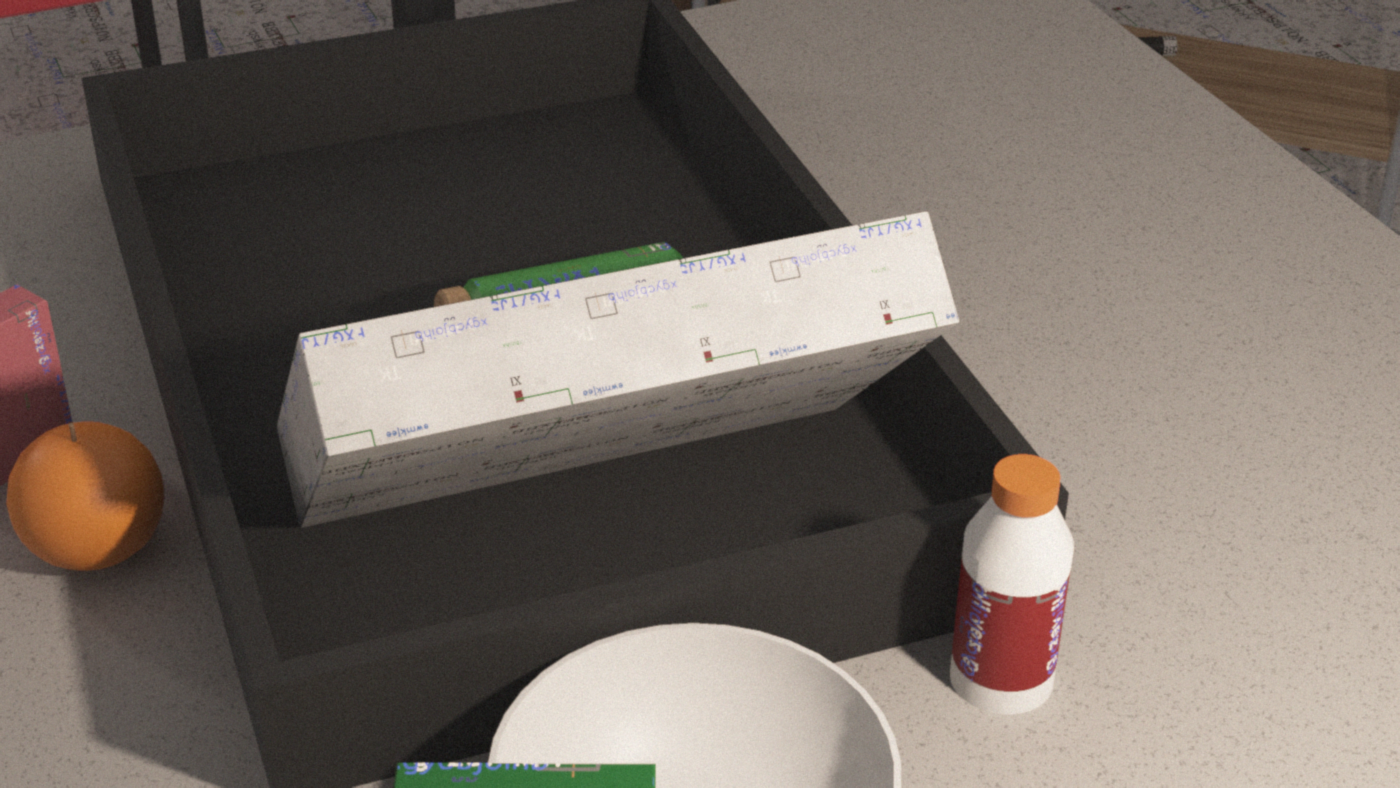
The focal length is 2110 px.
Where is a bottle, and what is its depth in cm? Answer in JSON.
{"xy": [1012, 591], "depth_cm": 97.1}
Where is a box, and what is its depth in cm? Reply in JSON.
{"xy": [603, 366], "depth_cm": 97.2}
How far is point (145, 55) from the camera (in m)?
2.928
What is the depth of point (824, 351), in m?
1.003
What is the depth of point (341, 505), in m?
1.082
